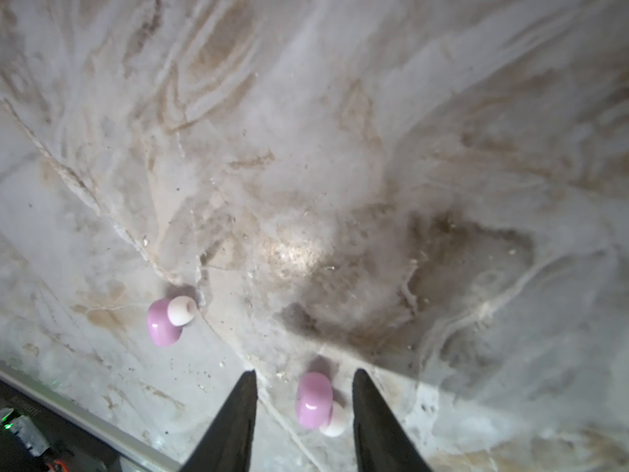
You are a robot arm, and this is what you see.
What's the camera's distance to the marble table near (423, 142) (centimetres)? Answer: 7.6 cm
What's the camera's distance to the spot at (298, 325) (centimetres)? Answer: 11.1 cm
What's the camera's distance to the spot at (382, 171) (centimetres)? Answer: 8.2 cm
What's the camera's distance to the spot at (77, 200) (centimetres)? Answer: 12.8 cm
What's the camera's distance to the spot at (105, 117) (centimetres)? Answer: 10.7 cm
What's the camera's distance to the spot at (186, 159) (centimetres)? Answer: 10.2 cm
